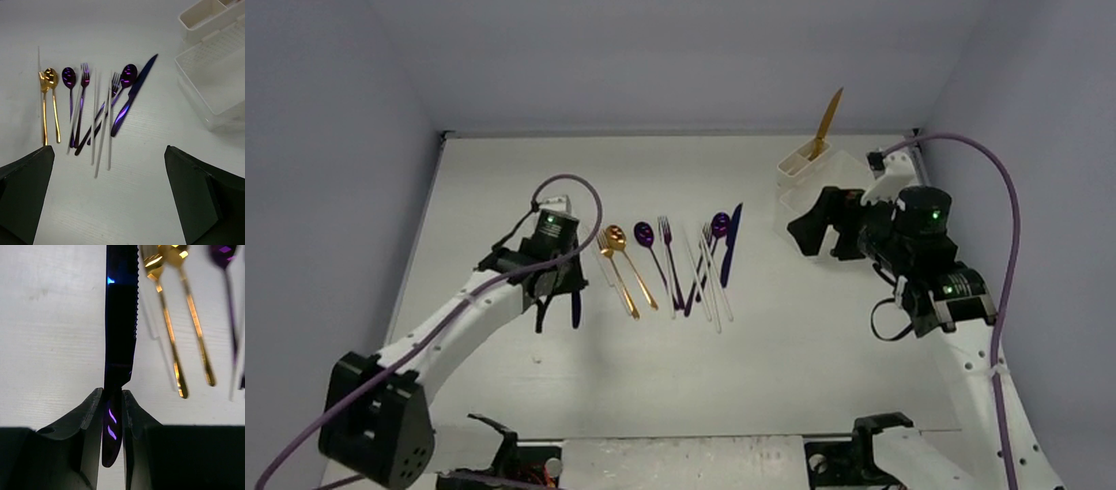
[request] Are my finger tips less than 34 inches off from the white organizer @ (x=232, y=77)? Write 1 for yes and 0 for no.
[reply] 1
